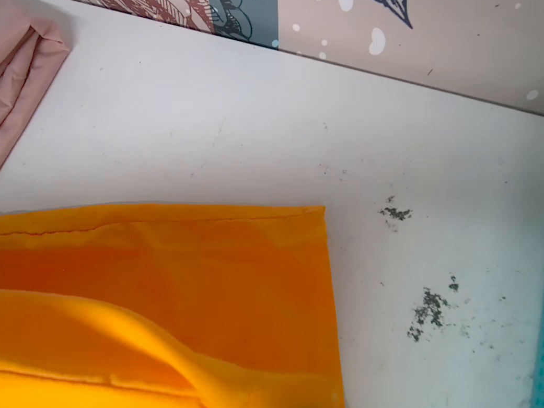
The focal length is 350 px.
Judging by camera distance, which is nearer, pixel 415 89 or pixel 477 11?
pixel 477 11

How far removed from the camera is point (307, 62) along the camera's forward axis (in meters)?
0.424

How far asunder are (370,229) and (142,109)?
28.7 centimetres

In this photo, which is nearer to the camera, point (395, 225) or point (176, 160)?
point (395, 225)

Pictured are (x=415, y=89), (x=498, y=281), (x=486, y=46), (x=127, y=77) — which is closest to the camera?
(x=498, y=281)

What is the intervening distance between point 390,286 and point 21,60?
1.564 feet

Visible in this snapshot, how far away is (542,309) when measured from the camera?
310mm

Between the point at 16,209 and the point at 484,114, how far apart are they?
513 mm

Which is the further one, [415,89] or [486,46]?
[415,89]

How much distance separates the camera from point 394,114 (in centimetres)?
39.1

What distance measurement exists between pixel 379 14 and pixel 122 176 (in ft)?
1.019

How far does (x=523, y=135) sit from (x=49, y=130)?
1.699ft

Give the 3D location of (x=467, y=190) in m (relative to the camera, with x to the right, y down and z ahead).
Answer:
(0.188, -0.010, 0.354)

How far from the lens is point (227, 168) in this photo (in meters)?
0.384

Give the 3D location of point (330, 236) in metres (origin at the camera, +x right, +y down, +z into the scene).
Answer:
(0.056, 0.032, 0.348)

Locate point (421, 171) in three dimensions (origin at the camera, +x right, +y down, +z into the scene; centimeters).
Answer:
(14.8, -2.8, 36.5)

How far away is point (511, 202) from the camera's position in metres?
0.347

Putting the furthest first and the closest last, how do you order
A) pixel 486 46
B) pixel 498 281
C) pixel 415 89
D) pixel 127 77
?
pixel 127 77, pixel 415 89, pixel 486 46, pixel 498 281

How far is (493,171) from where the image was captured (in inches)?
14.15

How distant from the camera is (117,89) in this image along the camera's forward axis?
43.2cm

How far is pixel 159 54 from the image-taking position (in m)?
0.446

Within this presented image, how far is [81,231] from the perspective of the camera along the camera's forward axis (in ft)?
1.173

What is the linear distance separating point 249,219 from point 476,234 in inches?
8.41
